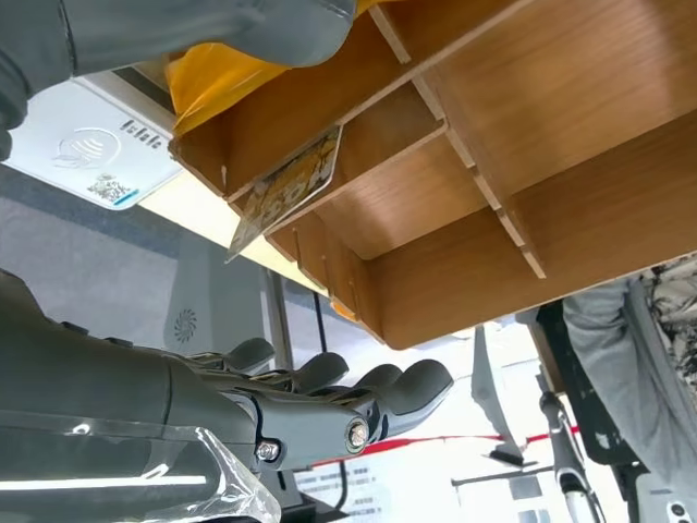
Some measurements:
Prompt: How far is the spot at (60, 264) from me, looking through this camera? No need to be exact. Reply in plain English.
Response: Looking through the camera, the spot at (60, 264) is about 1887 millimetres away.

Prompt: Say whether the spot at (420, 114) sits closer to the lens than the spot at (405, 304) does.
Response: yep

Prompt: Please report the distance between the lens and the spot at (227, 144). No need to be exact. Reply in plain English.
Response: The camera is separated from the spot at (227, 144) by 229 millimetres.

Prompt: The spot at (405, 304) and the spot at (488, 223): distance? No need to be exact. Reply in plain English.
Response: The estimated distance from the spot at (488, 223) to the spot at (405, 304) is 67 millimetres.

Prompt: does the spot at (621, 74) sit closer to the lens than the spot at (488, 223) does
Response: yep

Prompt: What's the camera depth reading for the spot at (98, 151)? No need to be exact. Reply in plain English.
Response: Along the camera's viewing axis, the spot at (98, 151) is 244 millimetres out.

